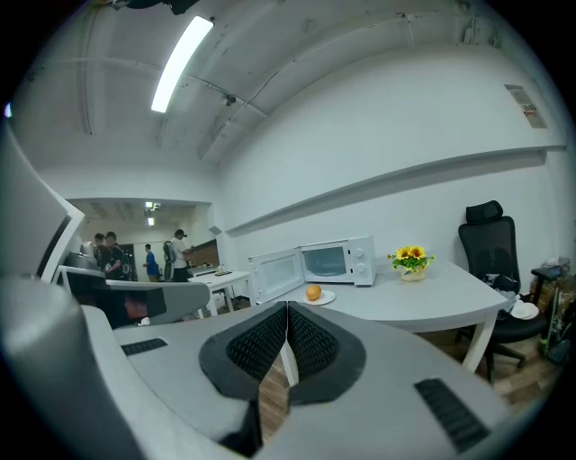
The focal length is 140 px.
distance camera the surface at (380, 221)
Tell me briefly. About 46.3 in from the camera.
Depth of the surface at (174, 252) from the viewer? Tell me briefly. About 99.6 in from the camera.
Tell me if the surface at (173, 201) is beyond 200 in from the camera. Answer yes or no. no
Checking: how far is the surface at (387, 271) from my camera right now? Answer in a sentence. The depth is 29.0 in.
Tell me how much more distant the surface at (242, 207) is than the surface at (364, 290). Tell me briefly. Approximately 65.3 in.
Less than 20 in between the lens and the surface at (364, 164)? Answer yes or no. no
What is the distance between the surface at (387, 271) and the surface at (174, 252), measured point to point? Tell me briefly. ~144.7 in
